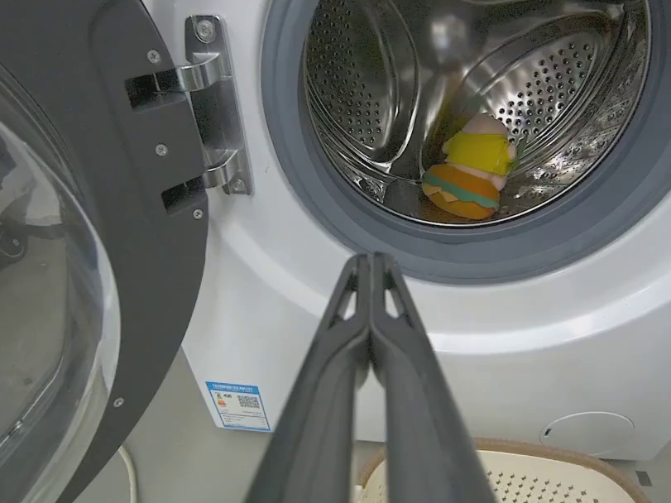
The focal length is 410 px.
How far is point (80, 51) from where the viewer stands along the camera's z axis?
250mm

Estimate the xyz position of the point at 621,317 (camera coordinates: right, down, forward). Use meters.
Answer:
(0.285, 0.065, 0.373)

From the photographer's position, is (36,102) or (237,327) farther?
(237,327)

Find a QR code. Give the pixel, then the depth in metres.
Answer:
[253, 402], 0.543 metres

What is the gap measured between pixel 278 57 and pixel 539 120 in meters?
0.509

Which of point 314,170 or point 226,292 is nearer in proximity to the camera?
point 314,170

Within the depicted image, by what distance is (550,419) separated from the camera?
1.553 feet

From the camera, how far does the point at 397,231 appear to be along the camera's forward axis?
429 mm

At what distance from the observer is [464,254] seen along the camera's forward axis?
1.316ft

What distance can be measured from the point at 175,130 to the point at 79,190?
7.5cm

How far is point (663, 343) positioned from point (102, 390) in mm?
492

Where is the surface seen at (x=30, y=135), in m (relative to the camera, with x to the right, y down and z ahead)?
(-0.174, -0.066, 0.251)

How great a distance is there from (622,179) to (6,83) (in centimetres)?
44.6

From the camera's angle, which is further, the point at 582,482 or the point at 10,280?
the point at 582,482

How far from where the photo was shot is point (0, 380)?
0.292 metres

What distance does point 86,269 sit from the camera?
275 millimetres

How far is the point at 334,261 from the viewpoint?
0.418 meters

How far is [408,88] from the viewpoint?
0.676 meters
